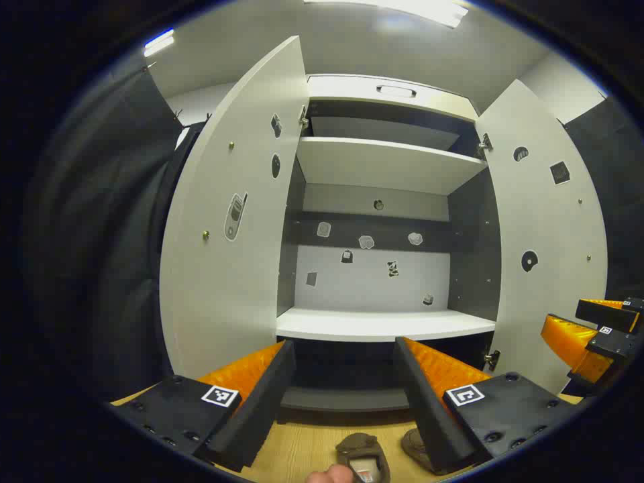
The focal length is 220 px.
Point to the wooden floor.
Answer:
[304,442]

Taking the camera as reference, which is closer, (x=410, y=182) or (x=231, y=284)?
(x=231, y=284)

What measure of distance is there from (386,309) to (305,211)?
0.508 m

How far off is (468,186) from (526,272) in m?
0.422

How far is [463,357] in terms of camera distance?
0.460 m

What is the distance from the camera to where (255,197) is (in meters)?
0.302

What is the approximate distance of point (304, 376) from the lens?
0.570 metres

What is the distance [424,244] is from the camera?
73.9cm

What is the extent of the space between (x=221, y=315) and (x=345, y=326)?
14.18 inches

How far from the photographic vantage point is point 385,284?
738mm

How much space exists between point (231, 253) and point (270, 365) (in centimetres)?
16.7

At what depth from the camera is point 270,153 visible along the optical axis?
1.107ft

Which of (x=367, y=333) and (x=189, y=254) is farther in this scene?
(x=367, y=333)

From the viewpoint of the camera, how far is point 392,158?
0.569 meters

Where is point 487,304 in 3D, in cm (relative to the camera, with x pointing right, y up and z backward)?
(45.2, -19.9, -44.1)

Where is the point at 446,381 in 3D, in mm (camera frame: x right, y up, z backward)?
(61, -82, -74)

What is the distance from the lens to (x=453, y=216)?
705 mm
